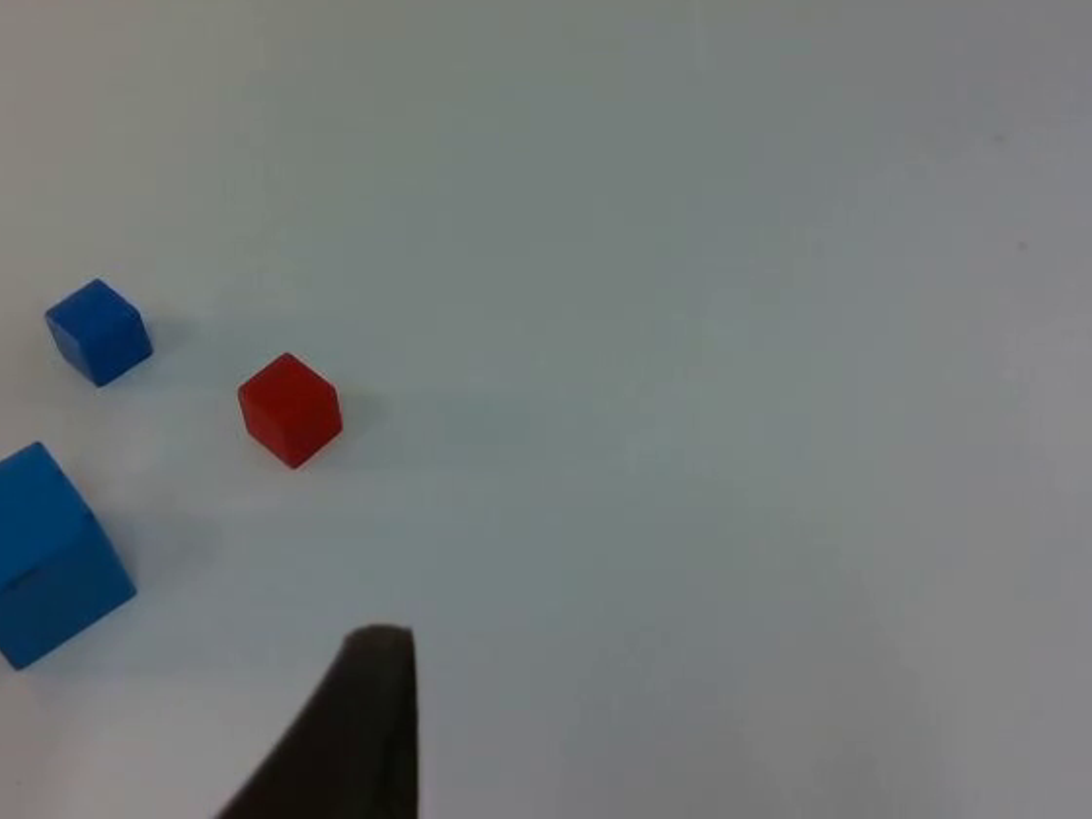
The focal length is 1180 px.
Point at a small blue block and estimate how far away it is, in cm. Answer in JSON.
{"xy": [98, 330], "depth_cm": 49.9}
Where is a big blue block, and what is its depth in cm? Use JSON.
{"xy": [24, 550], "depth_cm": 40.7}
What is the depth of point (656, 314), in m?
0.523
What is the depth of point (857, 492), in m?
0.457
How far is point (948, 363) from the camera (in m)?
0.494
